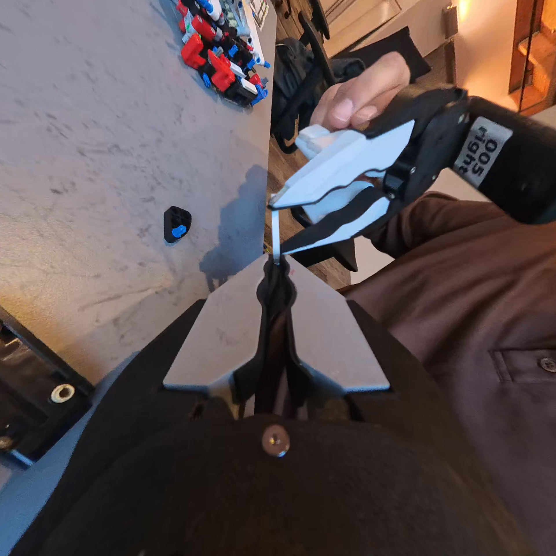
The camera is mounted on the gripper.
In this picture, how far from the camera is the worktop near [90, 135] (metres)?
0.129 metres

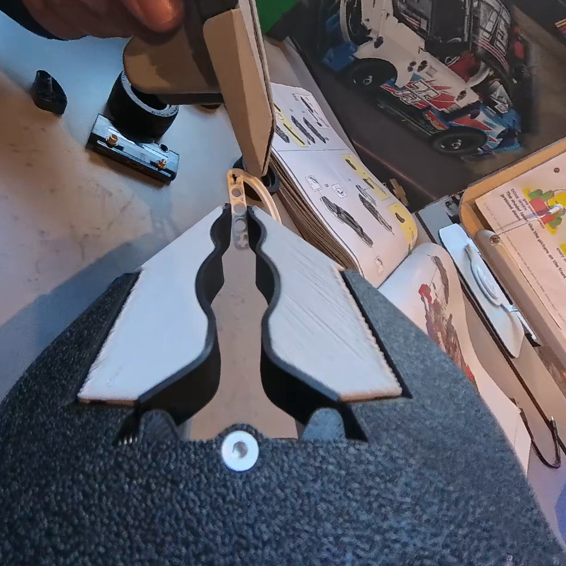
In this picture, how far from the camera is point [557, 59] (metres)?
0.338 metres

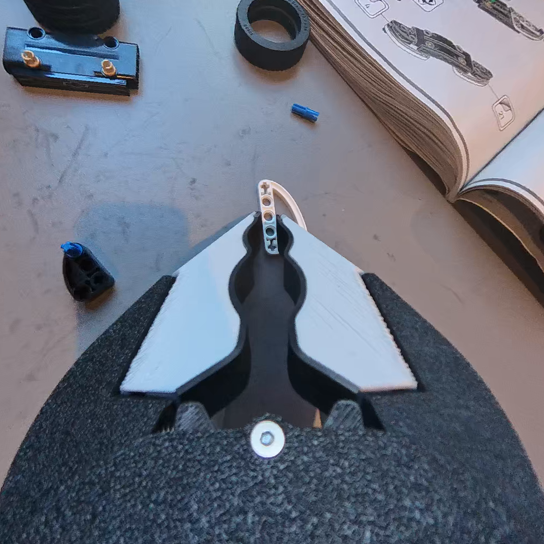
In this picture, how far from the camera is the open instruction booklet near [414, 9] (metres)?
0.163 metres

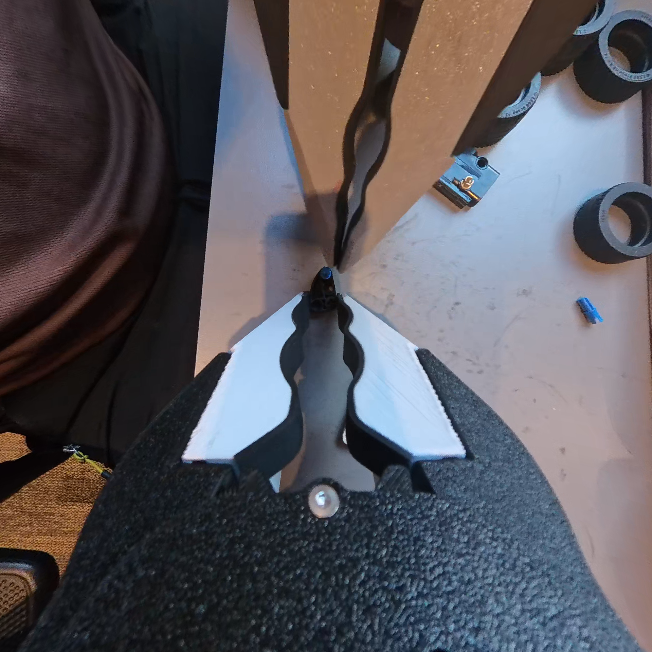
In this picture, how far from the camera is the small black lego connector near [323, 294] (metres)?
0.147 metres

